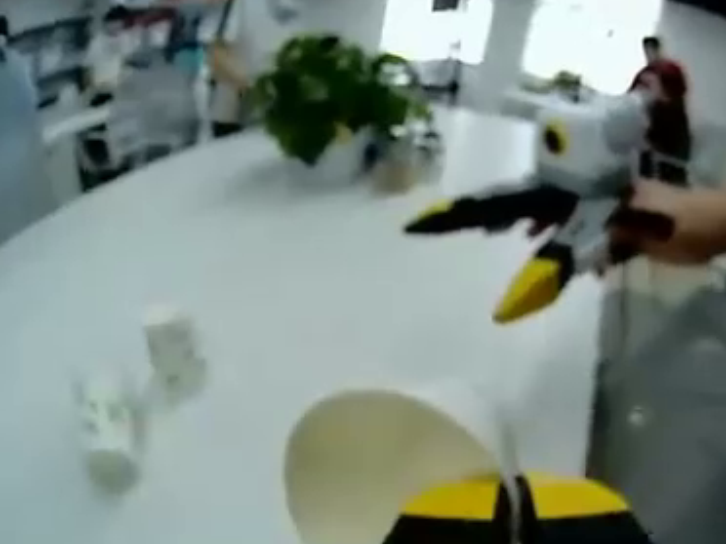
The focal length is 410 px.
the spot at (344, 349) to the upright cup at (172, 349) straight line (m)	0.179
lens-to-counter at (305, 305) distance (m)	0.500
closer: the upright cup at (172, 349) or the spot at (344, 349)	upright cup at (172, 349)
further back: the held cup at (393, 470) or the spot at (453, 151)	spot at (453, 151)
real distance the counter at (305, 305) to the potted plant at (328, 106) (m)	0.398
